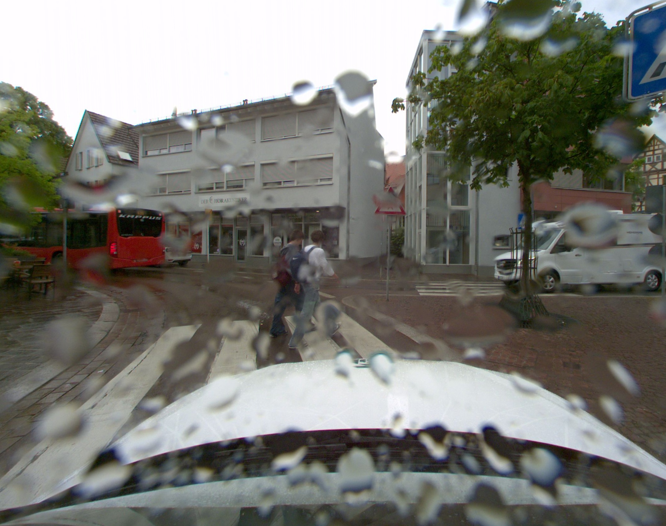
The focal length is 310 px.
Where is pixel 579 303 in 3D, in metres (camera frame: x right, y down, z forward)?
(6.13, 1.00, 7.11)

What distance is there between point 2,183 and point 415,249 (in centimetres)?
1656

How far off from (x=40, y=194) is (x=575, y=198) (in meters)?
24.1

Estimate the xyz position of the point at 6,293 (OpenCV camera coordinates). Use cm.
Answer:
(-873, 78, 927)

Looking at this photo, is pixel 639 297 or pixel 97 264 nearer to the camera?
pixel 639 297

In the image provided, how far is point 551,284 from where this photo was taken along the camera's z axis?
9.36 m

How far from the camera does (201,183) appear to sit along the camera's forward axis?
2001 cm

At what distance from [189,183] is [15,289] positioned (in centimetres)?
1191

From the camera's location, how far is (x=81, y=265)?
14780 millimetres

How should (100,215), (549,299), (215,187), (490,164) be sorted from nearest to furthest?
(490,164)
(549,299)
(100,215)
(215,187)

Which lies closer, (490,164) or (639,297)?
(639,297)

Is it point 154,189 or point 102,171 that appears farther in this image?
point 102,171

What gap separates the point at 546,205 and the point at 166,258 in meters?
19.4

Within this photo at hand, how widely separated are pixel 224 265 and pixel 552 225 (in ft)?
54.9

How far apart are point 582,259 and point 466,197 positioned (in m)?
7.83

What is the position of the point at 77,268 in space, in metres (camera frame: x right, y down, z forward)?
(-11.13, 0.21, 14.74)

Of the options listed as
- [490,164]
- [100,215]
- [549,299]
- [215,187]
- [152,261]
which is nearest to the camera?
[490,164]

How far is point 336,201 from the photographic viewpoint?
15.8m

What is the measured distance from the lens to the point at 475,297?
827 cm

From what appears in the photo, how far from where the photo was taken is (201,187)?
16970 millimetres

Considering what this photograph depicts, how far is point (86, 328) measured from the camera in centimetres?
595

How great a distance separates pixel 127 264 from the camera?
14254 mm

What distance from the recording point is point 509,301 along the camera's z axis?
6.05 m
